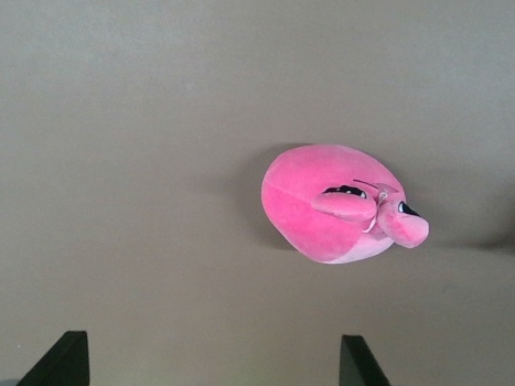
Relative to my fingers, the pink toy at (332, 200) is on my right.
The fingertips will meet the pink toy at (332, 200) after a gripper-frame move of 10.2 cm right, 3.8 cm up and 27.4 cm forward.
